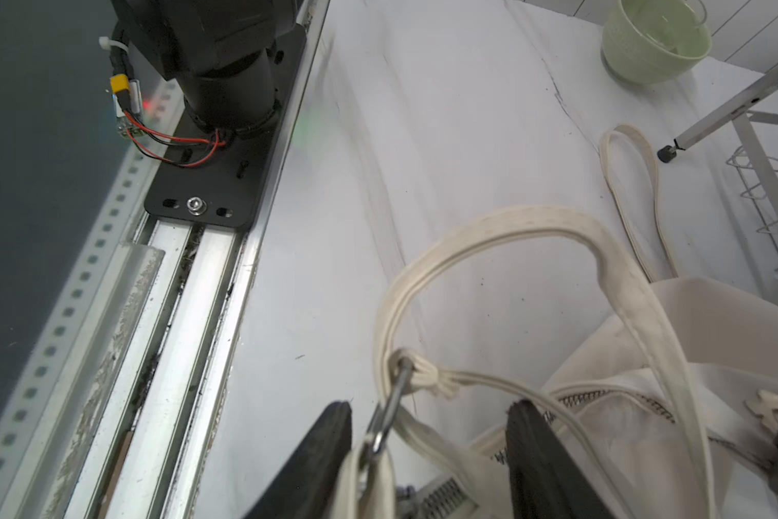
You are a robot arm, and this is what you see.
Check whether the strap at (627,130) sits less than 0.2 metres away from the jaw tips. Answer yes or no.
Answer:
No
